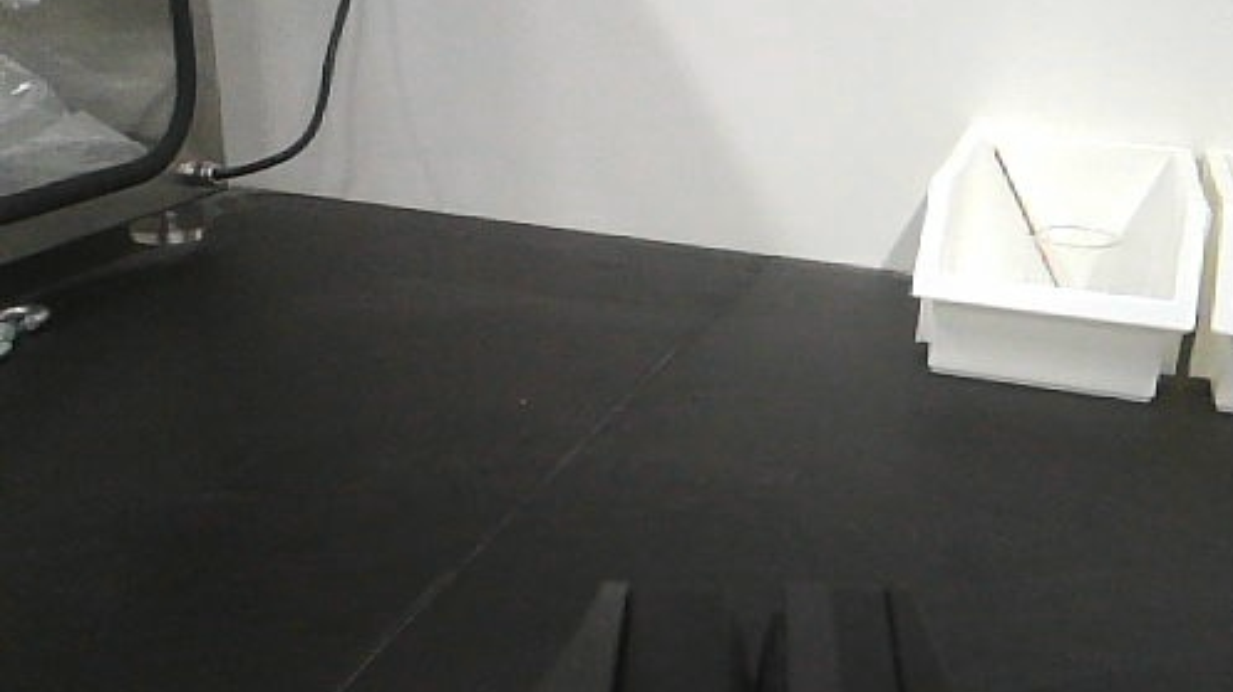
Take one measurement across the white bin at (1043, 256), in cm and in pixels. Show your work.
Actual size ≈ 15.1 cm
Endpoints: (921, 239), (1199, 279)
Size in pixels = √((1199 − 921)² + (279 − 239)²) = 281 px
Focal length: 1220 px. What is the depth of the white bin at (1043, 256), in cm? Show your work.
Distance from the camera = focal length × actual size / size in pixels = 1220 × 15.1 / 281 = 65.6 cm
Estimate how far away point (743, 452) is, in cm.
60.3
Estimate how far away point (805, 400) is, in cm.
66.9
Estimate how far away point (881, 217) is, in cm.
92.4
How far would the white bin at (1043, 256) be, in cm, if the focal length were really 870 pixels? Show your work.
Distance from the camera = focal length × actual size / size in pixels = 870 × 15.1 / 281 = 46.8 cm
